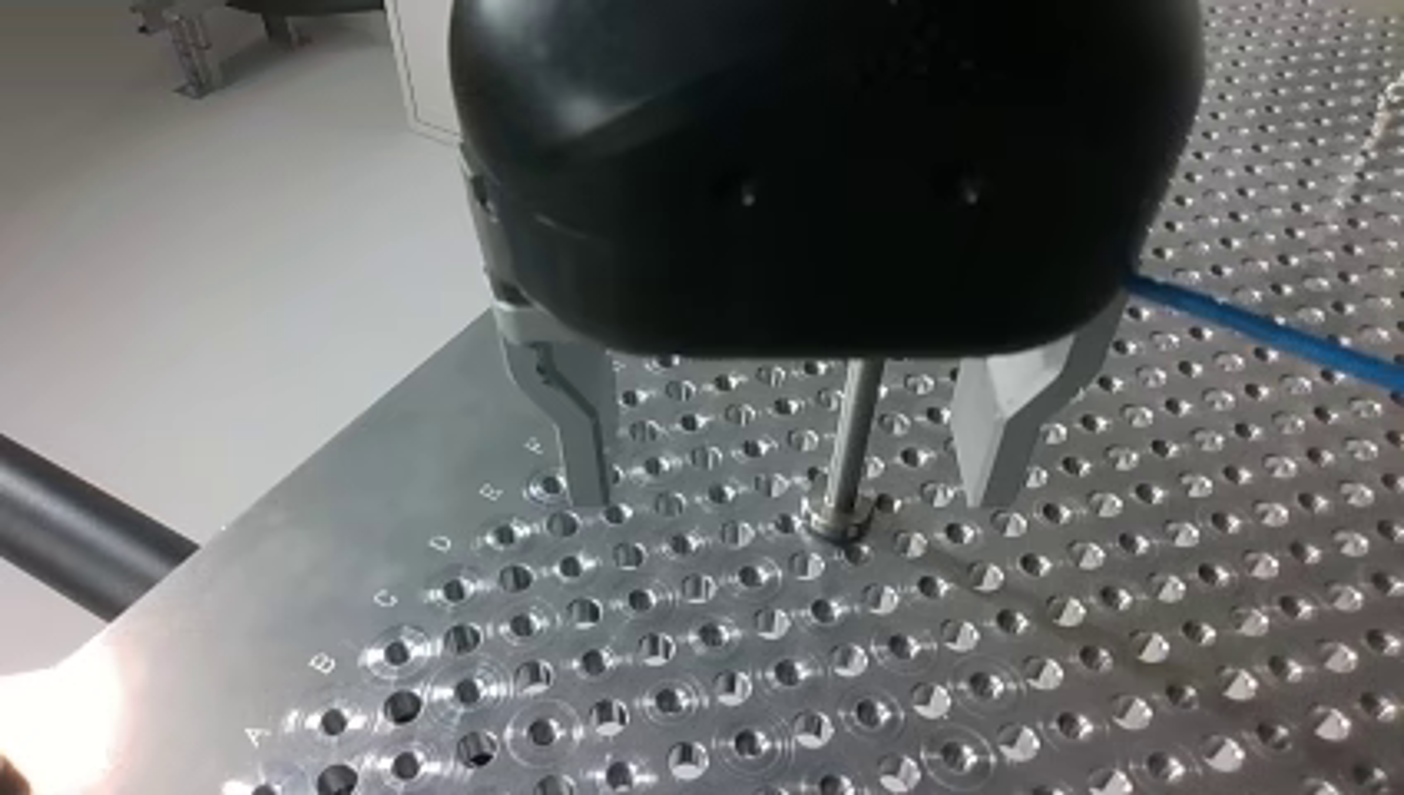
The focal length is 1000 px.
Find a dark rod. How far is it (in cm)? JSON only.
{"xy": [81, 538], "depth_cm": 28.5}
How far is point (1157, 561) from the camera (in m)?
0.261
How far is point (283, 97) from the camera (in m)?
1.835
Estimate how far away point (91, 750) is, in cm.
21.3
